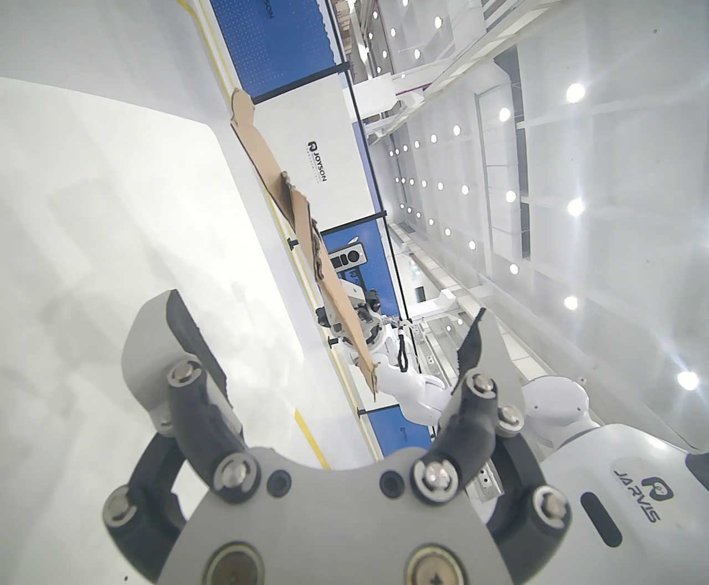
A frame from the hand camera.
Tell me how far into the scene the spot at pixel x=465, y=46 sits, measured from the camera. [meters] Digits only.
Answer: 4.066
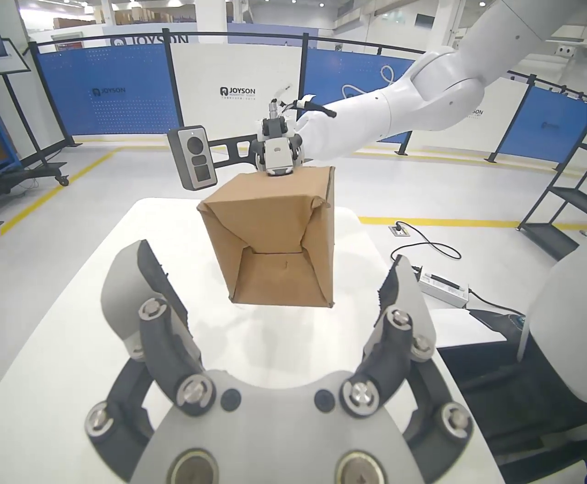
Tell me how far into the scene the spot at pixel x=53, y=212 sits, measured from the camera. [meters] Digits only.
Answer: 1.544
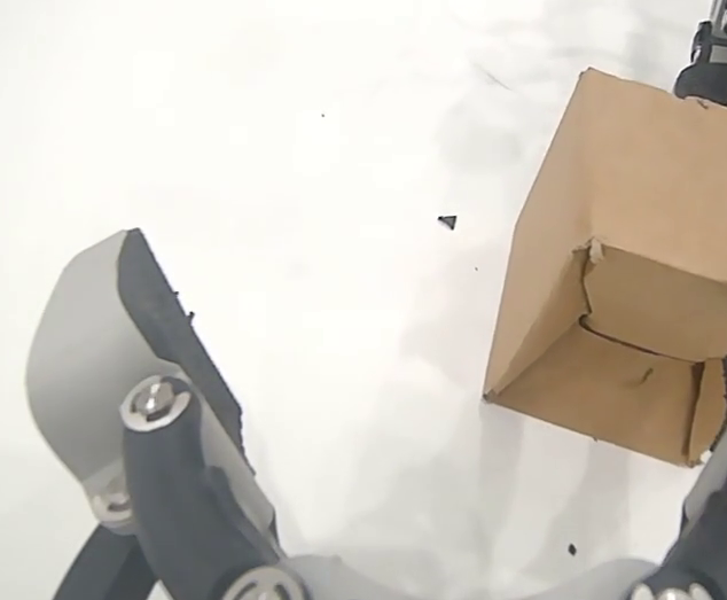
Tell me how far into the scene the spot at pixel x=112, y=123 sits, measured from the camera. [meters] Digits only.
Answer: 0.233
